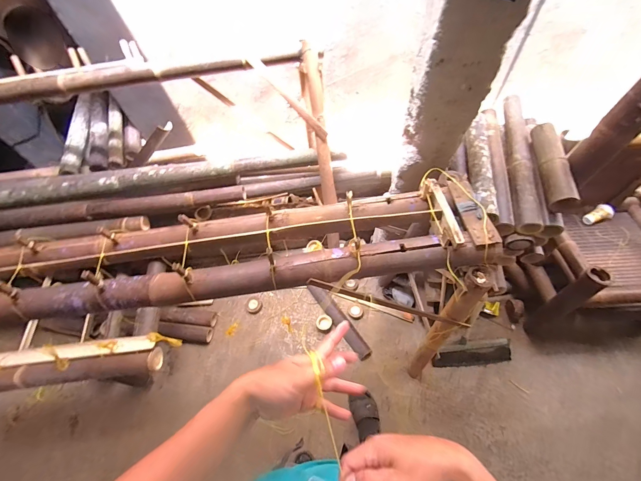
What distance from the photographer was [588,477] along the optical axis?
1.198m

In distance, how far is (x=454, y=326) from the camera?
2.844ft

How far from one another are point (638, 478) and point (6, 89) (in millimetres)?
2694

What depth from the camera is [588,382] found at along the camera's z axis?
4.415ft

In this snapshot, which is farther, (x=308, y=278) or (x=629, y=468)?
(x=629, y=468)

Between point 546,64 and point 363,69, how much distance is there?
2.701 ft

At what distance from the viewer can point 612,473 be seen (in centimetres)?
118.1

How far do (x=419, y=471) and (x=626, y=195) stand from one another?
1815mm

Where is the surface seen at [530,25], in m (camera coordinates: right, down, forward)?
(0.889, -0.910, 1.297)

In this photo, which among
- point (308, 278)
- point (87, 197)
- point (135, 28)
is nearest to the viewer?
point (308, 278)

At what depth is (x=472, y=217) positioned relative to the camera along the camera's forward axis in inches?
27.16

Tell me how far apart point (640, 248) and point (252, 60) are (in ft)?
6.345

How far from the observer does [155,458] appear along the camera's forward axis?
1.140ft

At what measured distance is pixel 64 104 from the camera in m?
1.923

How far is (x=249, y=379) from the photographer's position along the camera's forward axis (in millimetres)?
380

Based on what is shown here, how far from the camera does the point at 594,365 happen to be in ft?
4.712

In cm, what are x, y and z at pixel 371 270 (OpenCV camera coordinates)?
(11.2, 6.5, 67.2)

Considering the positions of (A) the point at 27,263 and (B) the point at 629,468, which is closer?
(A) the point at 27,263

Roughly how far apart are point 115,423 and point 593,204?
8.108 feet

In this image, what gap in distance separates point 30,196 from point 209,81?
0.911m

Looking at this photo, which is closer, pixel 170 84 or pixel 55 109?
pixel 170 84

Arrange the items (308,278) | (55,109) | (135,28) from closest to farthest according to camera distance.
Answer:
1. (308,278)
2. (135,28)
3. (55,109)

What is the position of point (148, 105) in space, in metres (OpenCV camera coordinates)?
(-0.850, -0.667, 1.511)
